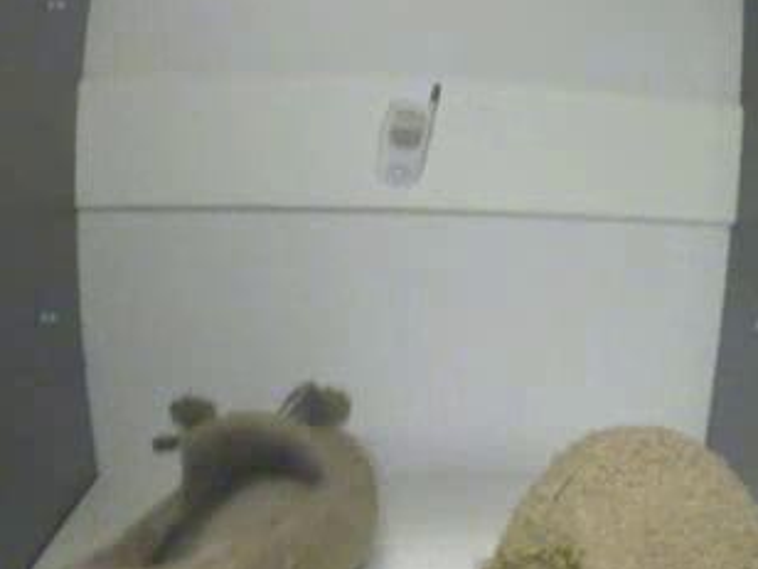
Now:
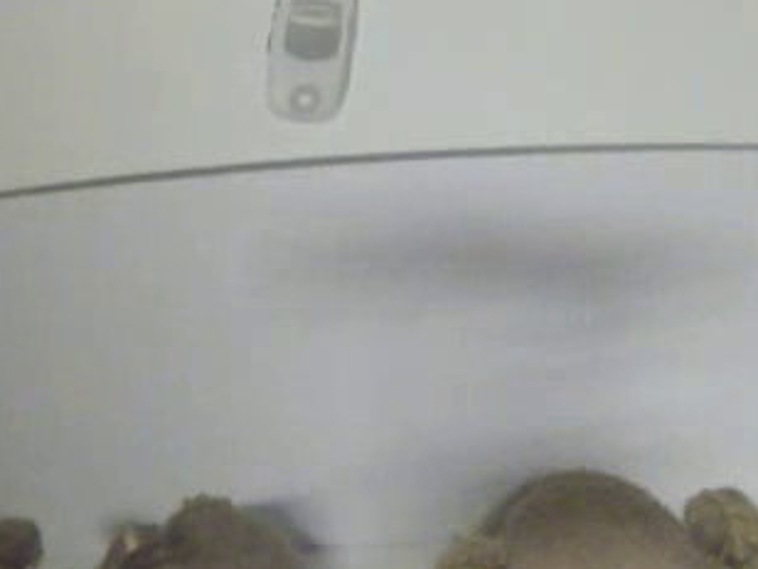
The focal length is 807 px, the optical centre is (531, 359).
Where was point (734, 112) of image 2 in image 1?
[659, 197]
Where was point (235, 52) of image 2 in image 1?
[355, 138]
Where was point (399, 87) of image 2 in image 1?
[457, 170]
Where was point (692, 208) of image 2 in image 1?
[629, 256]
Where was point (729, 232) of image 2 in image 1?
[659, 276]
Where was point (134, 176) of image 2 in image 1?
[283, 208]
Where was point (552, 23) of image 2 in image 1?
[549, 137]
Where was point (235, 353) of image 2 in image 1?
[331, 329]
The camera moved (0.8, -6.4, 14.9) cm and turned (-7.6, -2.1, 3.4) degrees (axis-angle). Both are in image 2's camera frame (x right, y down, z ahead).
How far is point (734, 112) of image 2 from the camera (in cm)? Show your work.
Same point in image 1: (659, 197)
Lens distortion: too large to triangulate
Depth ≈ 25.4 cm
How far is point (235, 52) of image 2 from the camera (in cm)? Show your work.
Same point in image 1: (355, 138)
Lens distortion: too large to triangulate
Depth ≈ 21.7 cm
